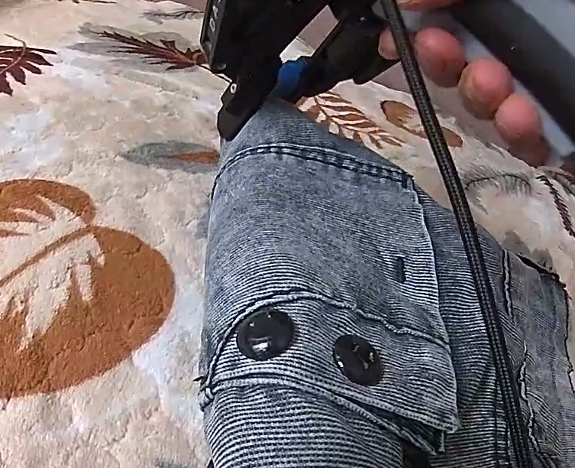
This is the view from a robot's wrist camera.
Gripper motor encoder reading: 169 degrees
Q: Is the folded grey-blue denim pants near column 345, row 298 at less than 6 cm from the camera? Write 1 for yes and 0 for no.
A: 0
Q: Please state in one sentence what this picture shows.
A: The picture shows a hand-held gripper at the edge of a folded grey-blue denim garment lying on a patterned, leaf-themed blanket.
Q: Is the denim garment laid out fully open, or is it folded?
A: It is folded.
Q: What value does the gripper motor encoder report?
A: 169 degrees
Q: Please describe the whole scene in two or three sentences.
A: A grey-blue denim garment with a flap pocket and two dark round buttons lies on a soft cream blanket decorated with brown and orange leaf designs. A black gripper with a blue part touches the upper end of the garment. Fingers grasp a grey and black handle at the upper right, and a black braided cable runs down across the garment.
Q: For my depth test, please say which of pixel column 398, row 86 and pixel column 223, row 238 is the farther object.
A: pixel column 398, row 86
